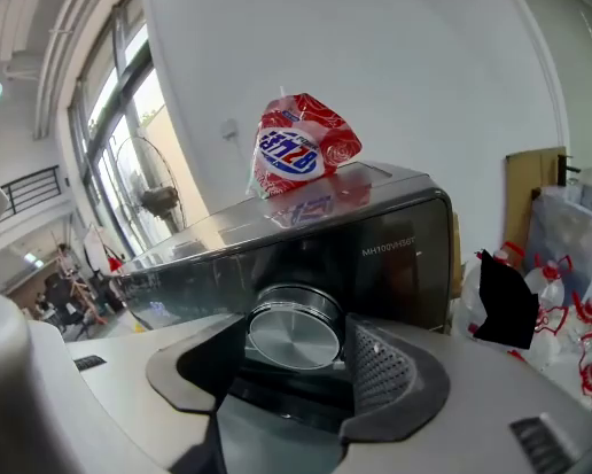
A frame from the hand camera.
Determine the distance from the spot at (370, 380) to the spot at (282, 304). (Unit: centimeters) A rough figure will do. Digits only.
6
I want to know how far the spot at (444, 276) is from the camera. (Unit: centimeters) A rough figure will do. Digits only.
8
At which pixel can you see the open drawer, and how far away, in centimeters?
Not in this picture.
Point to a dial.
(293, 337)
